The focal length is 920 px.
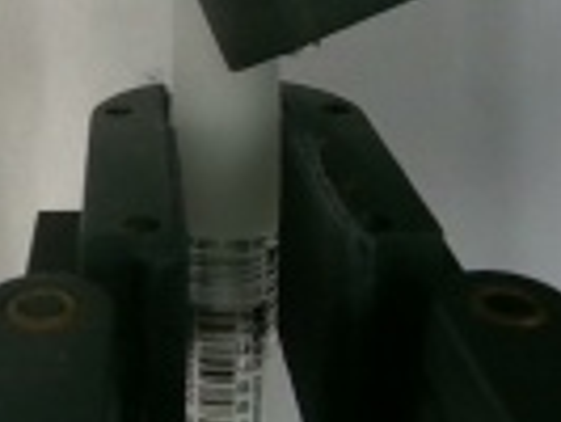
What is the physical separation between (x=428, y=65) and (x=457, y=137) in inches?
0.55

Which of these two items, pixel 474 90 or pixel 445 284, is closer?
pixel 445 284

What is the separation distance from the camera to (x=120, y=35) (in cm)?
14.9

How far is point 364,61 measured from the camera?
0.162 m

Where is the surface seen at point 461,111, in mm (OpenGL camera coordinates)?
(32, 18, -168)

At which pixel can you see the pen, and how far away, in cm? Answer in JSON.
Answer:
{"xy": [225, 141], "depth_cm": 8.6}

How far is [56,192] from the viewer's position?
0.149m

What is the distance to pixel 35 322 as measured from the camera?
63 millimetres

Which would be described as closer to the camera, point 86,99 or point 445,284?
point 445,284

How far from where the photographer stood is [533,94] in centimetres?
17.2

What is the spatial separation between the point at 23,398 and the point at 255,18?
0.040 meters

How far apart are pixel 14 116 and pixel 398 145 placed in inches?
2.64

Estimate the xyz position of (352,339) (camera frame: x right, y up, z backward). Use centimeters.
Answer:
(0.5, -1.0, -7.5)

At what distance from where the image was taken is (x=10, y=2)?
14.3 centimetres

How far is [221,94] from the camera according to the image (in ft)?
0.284

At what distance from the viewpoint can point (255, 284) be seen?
0.294 feet
